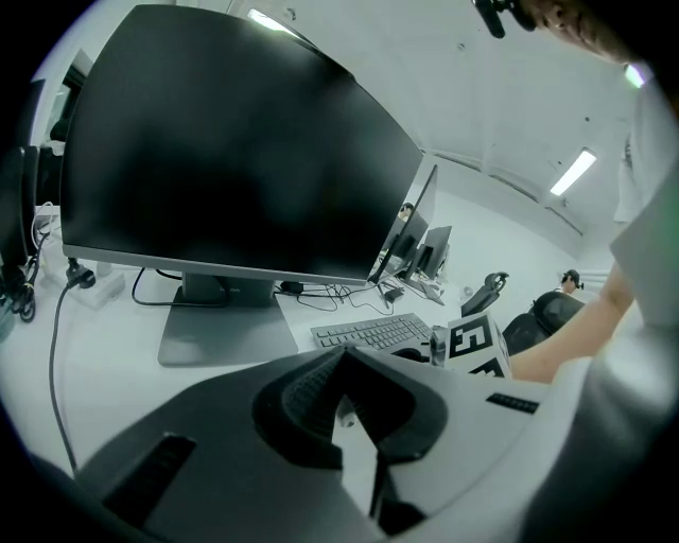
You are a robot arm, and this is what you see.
Estimate the camera's range to the surface at (487,311).
A: 15.2 centimeters
B: 7.2 centimeters
C: 67.6 centimeters
D: 32.1 centimeters
=> A
Relative to the camera, is the surface at (314,369) farther off than the surface at (445,150)?
A: Yes
B: No
=> B
camera to the surface at (398,161) distance pls
A: 36.3 centimeters
B: 25.2 centimeters
C: 75.8 centimeters
D: 52.5 centimeters
=> B
I'm wondering how far the surface at (314,369) is from the surface at (487,311).
A: 20.6 centimeters
B: 7.5 centimeters
C: 12.5 centimeters
=> A
Please tell me the depth of the surface at (370,360) as seen from the camera.
A: 2.8 centimeters
B: 1.6 centimeters
C: 4.9 centimeters
D: 8.4 centimeters
=> D
